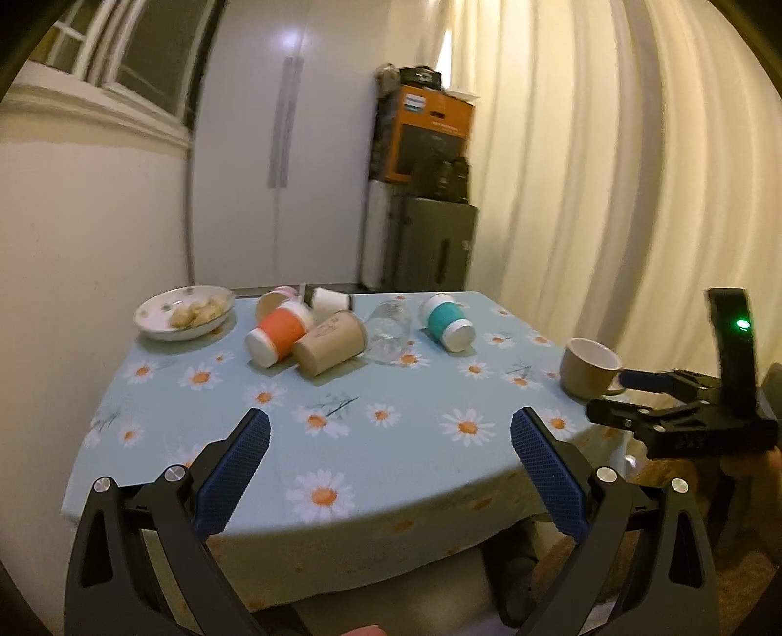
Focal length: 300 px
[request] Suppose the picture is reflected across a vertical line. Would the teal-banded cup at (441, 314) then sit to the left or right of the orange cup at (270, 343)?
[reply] Left
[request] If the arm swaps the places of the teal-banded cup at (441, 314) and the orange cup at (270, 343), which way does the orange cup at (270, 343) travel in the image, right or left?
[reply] Right
